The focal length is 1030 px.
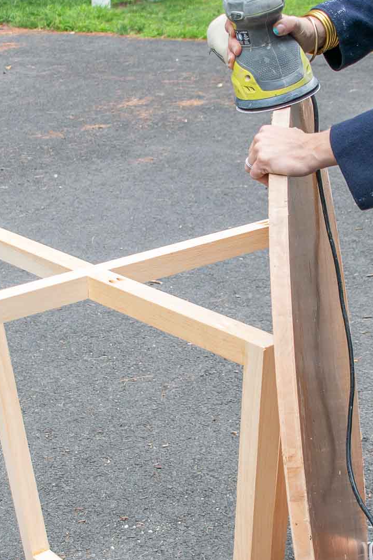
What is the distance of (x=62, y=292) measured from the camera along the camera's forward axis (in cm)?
217

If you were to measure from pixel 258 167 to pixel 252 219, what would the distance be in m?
3.51

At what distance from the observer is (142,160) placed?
21.0ft

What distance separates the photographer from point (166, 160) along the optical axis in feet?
21.0

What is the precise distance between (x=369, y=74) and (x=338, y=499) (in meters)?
7.36

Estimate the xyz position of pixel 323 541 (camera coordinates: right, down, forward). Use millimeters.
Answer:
(239, 456, 1795)

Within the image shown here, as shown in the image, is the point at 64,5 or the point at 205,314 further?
the point at 64,5

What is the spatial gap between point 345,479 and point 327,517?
34 cm

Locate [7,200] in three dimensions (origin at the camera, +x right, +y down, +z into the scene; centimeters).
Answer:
(-97, -43, 565)

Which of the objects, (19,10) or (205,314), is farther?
(19,10)

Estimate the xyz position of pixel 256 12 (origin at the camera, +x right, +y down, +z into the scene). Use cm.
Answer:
(13, -50, 191)

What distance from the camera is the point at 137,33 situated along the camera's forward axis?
10860 mm

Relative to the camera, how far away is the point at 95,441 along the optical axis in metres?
3.31

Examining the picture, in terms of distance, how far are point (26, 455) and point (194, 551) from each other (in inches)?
20.6

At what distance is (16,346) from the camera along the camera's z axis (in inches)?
157

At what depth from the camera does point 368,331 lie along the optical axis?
4016 mm

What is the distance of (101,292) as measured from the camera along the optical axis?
220 cm

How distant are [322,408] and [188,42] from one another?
8.79m

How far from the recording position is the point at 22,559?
9.14 ft

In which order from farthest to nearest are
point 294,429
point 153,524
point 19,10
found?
1. point 19,10
2. point 153,524
3. point 294,429

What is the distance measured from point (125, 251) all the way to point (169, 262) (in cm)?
262

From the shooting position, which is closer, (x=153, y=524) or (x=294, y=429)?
(x=294, y=429)

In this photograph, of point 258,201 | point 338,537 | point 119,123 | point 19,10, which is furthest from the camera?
point 19,10
